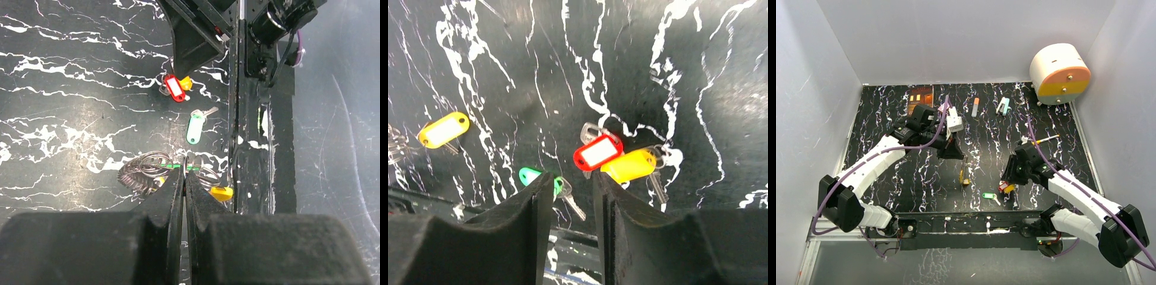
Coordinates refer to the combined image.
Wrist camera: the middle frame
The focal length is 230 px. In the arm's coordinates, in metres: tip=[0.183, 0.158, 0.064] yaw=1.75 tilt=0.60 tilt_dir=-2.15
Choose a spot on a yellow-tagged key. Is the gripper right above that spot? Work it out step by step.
Yellow-tagged key: at (628, 165)
Going straight down, the gripper lands at: (594, 140)
Error right in the picture: about 0.031 m
Error up in the picture: about -0.014 m
Picture right, in the arm's axes = (cos(yaw), sin(yaw)) = (cos(1.75), sin(1.75)) = (-0.178, 0.984)
Picture up, in the arm's axes = (-sin(yaw), cos(yaw)) = (-0.984, -0.178)
Move = error right * picture right + error up * picture up = 0.031 * (-0.178, 0.984) + (-0.014) * (-0.984, -0.178) = (0.008, 0.033) m
Goal = tip + move = (0.183, 0.158) + (0.008, 0.033) = (0.191, 0.191) m
Length of the move = sqrt(0.008^2 + 0.033^2) = 0.034 m
Lined up (within 0.02 m)? 0.034 >= 0.02, so no
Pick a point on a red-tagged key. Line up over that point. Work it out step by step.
Red-tagged key: at (598, 151)
Going straight down, the gripper lands at: (594, 140)
Error right in the picture: about 0.004 m
Error up in the picture: about -0.009 m
Picture right, in the arm's axes = (cos(yaw), sin(yaw)) = (cos(1.75), sin(1.75)) = (-0.178, 0.984)
Picture up, in the arm's axes = (-sin(yaw), cos(yaw)) = (-0.984, -0.178)
Move = error right * picture right + error up * picture up = 0.004 * (-0.178, 0.984) + (-0.009) * (-0.984, -0.178) = (0.008, 0.006) m
Goal = tip + move = (0.183, 0.158) + (0.008, 0.006) = (0.191, 0.164) m
Length of the move = sqrt(0.008^2 + 0.006^2) = 0.010 m
Lined up before the move (within 0.02 m)? 0.010 < 0.02, so yes
